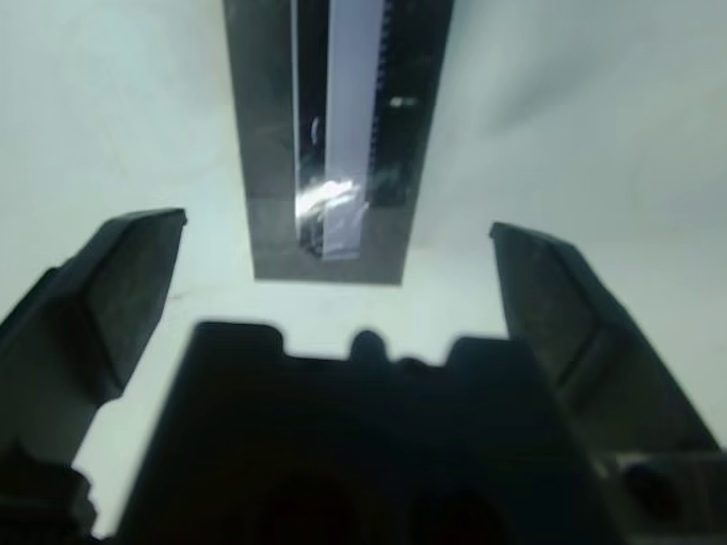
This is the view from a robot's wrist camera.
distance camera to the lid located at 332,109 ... 0.107 m.
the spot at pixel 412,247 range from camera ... 0.164 m.
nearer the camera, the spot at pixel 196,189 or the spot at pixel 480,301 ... The spot at pixel 196,189.
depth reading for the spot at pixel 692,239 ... 0.169 m.
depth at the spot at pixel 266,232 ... 0.134 m.
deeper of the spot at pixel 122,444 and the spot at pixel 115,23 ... The spot at pixel 122,444.
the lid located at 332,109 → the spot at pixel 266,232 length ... 0.048 m.
